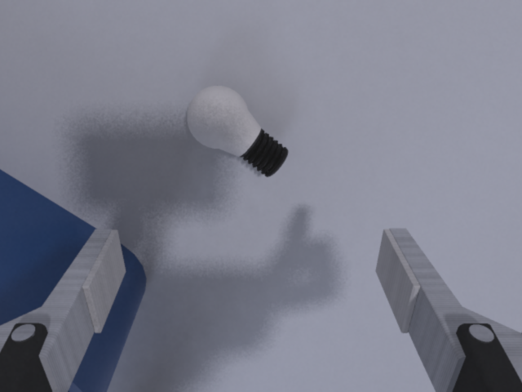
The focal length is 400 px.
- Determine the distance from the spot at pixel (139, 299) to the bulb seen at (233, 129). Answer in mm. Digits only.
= 122
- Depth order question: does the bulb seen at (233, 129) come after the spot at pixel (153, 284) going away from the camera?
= No.
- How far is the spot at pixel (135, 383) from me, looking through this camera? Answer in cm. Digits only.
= 29.0
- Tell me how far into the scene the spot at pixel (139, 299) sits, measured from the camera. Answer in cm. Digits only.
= 22.8
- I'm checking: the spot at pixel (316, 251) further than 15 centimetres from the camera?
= Yes.
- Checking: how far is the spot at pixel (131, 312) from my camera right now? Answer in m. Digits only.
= 0.215
